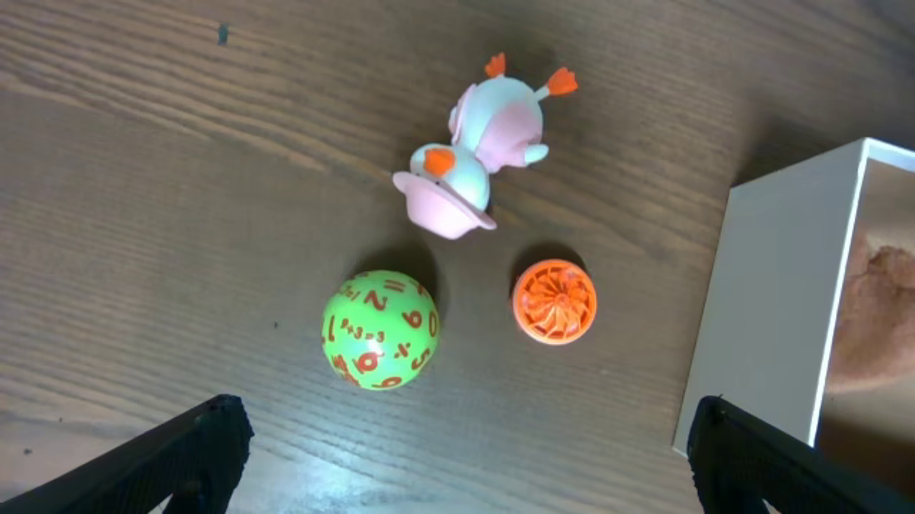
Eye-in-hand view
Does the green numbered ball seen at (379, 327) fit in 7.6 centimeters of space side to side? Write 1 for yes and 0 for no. 1
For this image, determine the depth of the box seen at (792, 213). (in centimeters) 25.9 centimeters
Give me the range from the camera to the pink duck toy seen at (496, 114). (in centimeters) 26.6 centimeters
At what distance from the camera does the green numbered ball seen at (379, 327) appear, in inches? 9.1 inches
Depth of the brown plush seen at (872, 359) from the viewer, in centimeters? 26.0 centimeters
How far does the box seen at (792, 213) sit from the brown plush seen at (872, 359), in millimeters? 95 millimeters
